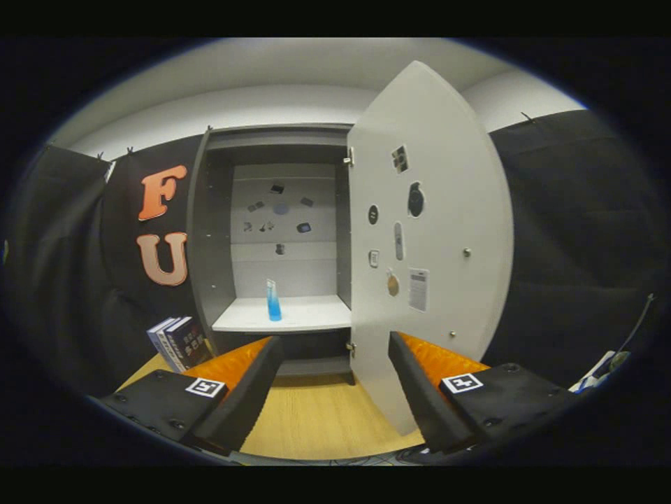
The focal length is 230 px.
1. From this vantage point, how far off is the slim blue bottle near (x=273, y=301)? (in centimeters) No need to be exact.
The depth is 58 centimeters.
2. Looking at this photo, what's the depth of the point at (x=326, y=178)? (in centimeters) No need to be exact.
80 centimeters, roughly.
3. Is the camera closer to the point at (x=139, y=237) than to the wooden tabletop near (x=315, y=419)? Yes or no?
no
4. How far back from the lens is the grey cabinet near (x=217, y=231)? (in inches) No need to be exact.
24 inches, roughly.
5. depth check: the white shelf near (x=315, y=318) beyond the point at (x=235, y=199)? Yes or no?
no
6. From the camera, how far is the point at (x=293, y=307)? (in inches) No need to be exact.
26 inches, roughly.
